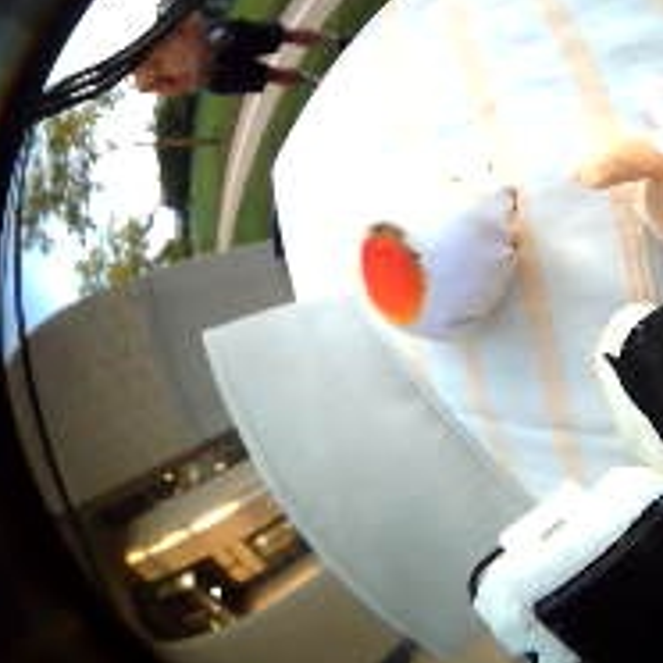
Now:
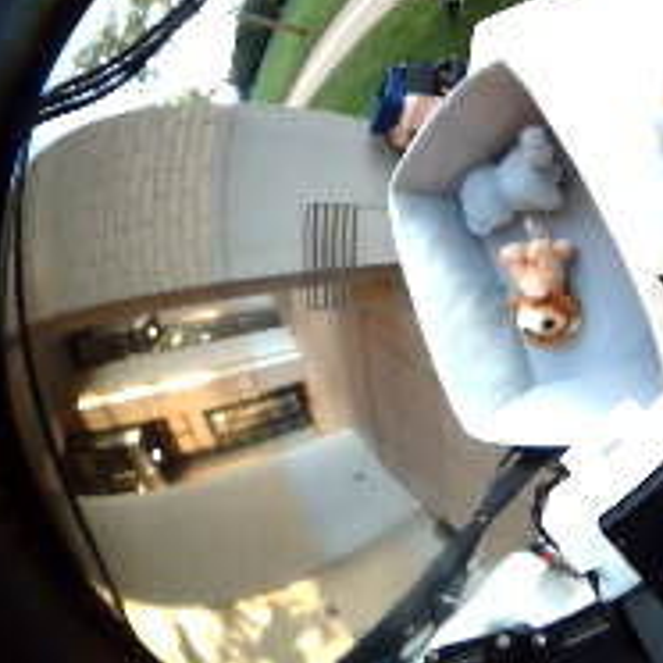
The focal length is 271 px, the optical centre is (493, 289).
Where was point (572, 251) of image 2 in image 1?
hidden
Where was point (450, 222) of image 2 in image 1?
hidden
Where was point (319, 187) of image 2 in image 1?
hidden
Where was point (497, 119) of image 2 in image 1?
hidden
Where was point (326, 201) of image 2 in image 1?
hidden
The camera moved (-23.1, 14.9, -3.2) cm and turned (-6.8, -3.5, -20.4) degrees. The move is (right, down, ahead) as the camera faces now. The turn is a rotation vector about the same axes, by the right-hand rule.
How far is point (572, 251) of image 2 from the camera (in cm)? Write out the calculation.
In image 1: hidden, so can't triangulate
Depth by eye: about 33.6 cm
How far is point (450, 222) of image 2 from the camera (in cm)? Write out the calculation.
In image 1: hidden, so can't triangulate
Depth by eye: about 40.2 cm
